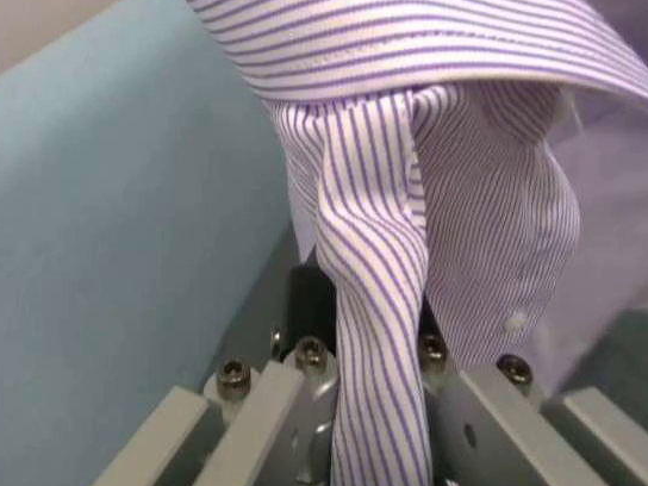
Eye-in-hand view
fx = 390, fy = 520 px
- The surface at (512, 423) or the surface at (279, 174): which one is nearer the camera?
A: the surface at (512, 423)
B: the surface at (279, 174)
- A
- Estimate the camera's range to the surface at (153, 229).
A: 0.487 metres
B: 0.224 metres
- A
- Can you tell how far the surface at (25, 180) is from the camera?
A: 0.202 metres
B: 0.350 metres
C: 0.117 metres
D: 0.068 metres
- B
